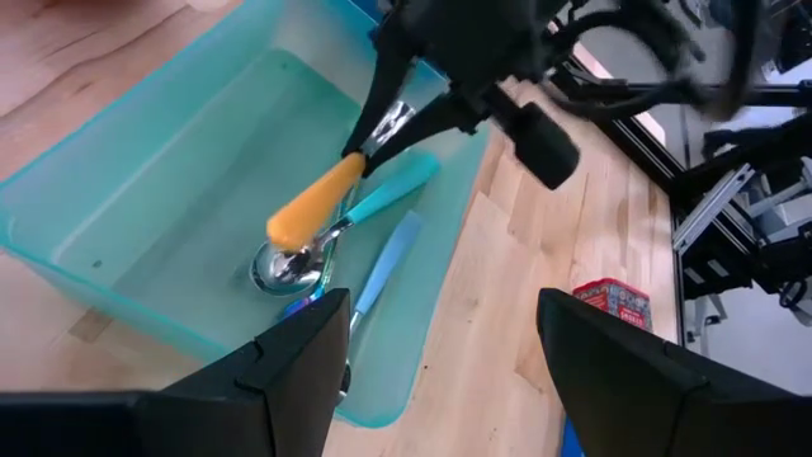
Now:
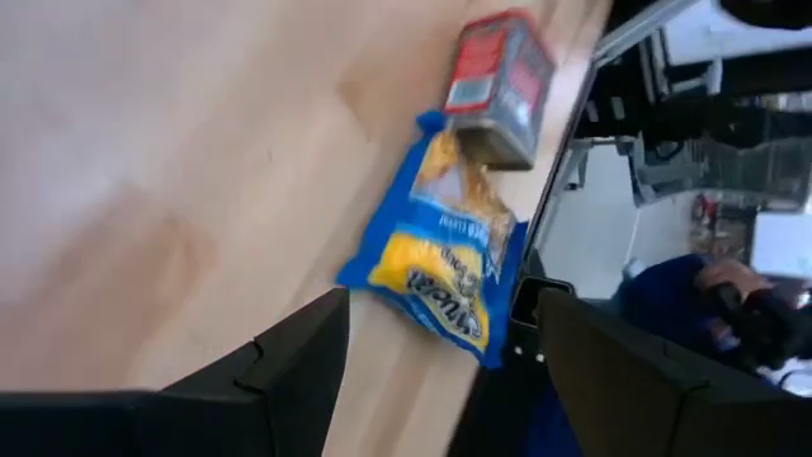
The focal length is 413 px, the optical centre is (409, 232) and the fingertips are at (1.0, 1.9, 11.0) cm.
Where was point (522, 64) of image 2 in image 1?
[624, 307]
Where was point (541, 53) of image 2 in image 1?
[634, 295]
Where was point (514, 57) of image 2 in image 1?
[617, 305]
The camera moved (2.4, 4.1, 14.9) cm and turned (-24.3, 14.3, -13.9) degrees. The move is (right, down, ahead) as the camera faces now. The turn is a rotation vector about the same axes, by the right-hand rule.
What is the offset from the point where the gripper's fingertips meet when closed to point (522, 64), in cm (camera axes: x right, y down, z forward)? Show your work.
Match in image 1: (624, 307)
Lens distortion: small
Corrected for the turn = (624, 307) rotated by (24.3, -14.3, 13.9) degrees = (503, 165)
Shift in y = 165 - 64 = 101 px
Pixels from centre = 165 - 232 = -67 px
Depth = (focal length · move down - pixels from centre · move ahead) / shift = (413 · 4.1 - (-67) · 14.9) / 101 = (1693.3 - (-998.3)) / 101 = 2691.6 / 101 = 26.6 cm
Right of the camera = (x - centre x) · depth / focal length = (522 - 409) · 26.6 / 413 = 7.3 cm
Down from the camera = (y - centre y) · depth / focal length = (64 - 232) · 26.6 / 413 = -10.8 cm
Offset = (right, down, depth) - fingertips = (7.3, -10.8, 26.6) - (1.0, 1.9, 11.0) = (6.3, -12.7, 15.6) cm
Between the fingers? no
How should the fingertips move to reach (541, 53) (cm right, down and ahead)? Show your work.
Match in image 1: (634, 295)
Lens distortion: small
Corrected for the turn = (634, 295) rotated by (24.3, -14.3, 13.9) degrees = (515, 156)
Shift in y = 156 - 53 = 103 px
Pixels from centre = 156 - 232 = -76 px
Depth = (focal length · move down - pixels from centre · move ahead) / shift = (413 · 4.1 - (-76) · 14.9) / 103 = (1693.3 - (-1132.4)) / 103 = 2825.7 / 103 = 27.4 cm
Right of the camera = (x - centre x) · depth / focal length = (541 - 409) · 27.4 / 413 = 8.8 cm
Down from the camera = (y - centre y) · depth / focal length = (53 - 232) · 27.4 / 413 = -11.9 cm
Offset = (right, down, depth) - fingertips = (8.8, -11.9, 27.4) - (1.0, 1.9, 11.0) = (7.8, -13.8, 16.4) cm
Between the fingers? no
